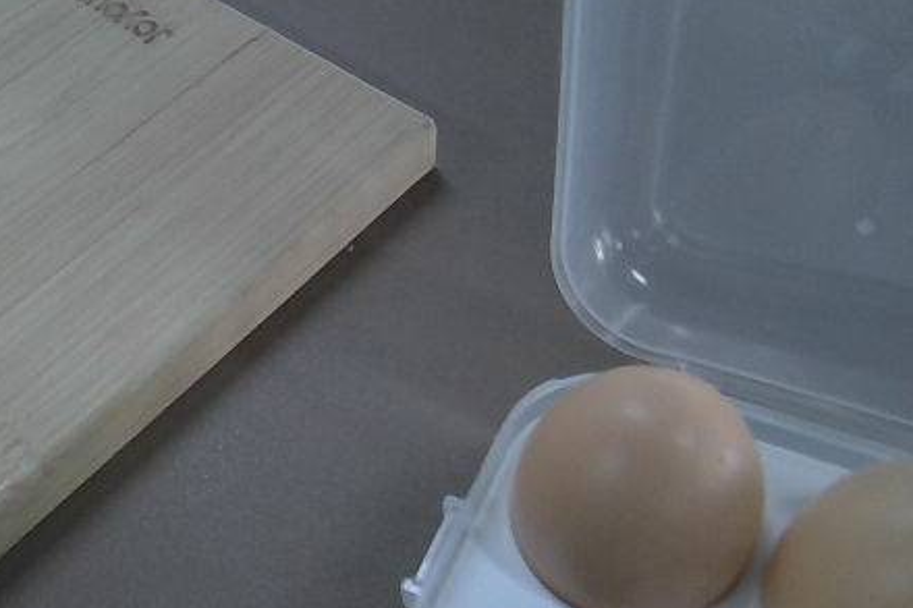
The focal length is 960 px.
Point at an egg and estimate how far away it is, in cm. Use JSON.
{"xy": [638, 496], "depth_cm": 16.1}
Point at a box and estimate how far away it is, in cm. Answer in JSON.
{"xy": [853, 362], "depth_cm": 23.0}
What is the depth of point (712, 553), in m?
0.162
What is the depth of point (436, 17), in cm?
31.0
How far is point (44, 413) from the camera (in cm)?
22.1
